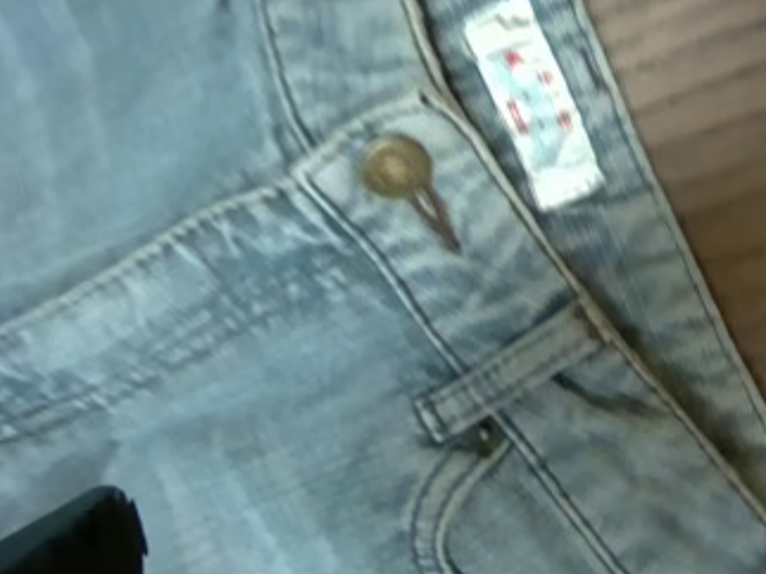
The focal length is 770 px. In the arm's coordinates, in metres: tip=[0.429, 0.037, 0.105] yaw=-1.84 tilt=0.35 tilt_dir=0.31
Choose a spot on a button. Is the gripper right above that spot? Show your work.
Button: at (396, 165)
Where the gripper would land: (552, 327)
Gap right in the image ~ -0.043 m
Gap up in the image ~ 0.041 m
Image right, in the arm's axes = (cos(yaw), sin(yaw)) = (cos(-1.84), sin(-1.84)) = (-0.266, -0.964)
Image up, in the arm's axes = (-sin(yaw), cos(yaw)) = (0.964, -0.266)
Move = gap right * image right + gap up * image up = -0.043 * (-0.266, -0.964) + 0.041 * (0.964, -0.266) = (0.051, 0.031) m
Target = tip + move = (0.429, 0.037) + (0.051, 0.031) = (0.480, 0.068) m
Distance to move = sqrt(0.051**2 + 0.031**2) = 0.060 m
Lined up (within 0.02 m)? 0.060 >= 0.02, so no
